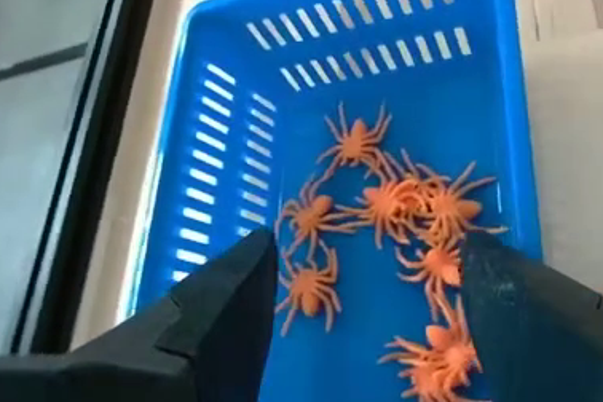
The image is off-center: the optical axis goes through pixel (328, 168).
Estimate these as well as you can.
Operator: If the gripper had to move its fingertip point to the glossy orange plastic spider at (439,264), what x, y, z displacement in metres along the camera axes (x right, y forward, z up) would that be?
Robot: (0.026, 0.056, -0.012)
